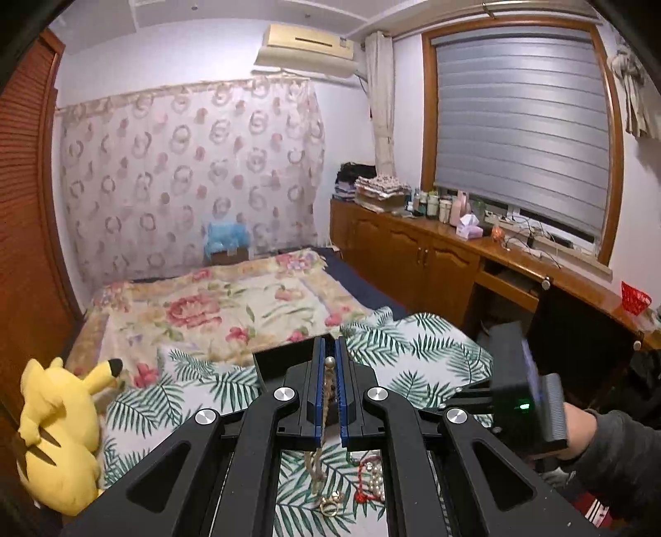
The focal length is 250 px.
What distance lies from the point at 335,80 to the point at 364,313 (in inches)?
83.55

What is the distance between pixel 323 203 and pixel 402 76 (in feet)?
4.740

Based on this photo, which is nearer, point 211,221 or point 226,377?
point 226,377

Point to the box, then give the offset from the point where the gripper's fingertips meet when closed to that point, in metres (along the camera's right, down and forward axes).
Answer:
(272,364), offset (-0.089, 0.092, 0.237)

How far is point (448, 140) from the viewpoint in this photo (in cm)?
158.6

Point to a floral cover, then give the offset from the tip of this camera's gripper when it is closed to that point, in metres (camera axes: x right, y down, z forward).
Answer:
[215, 305], offset (-0.519, 0.077, 0.932)

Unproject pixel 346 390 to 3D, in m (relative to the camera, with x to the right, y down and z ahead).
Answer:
(0.006, 0.039, 0.084)

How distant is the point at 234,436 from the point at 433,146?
2.156 metres

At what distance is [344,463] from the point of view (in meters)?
0.256

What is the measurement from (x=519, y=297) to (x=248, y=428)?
4.338 ft

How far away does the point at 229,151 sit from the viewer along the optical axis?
1712 mm

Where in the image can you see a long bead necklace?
(326,396)

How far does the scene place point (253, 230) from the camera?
206.9cm

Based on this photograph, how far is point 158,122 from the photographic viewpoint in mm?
1300

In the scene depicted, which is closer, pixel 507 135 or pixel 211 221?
pixel 507 135

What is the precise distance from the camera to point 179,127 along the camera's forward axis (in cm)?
141.5

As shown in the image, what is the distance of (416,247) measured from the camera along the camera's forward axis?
1.548 metres

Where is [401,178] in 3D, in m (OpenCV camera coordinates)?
(0.622, -0.900, 2.036)

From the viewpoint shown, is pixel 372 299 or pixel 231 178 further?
pixel 231 178

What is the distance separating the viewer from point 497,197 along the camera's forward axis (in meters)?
1.387

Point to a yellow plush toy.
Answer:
[57, 430]
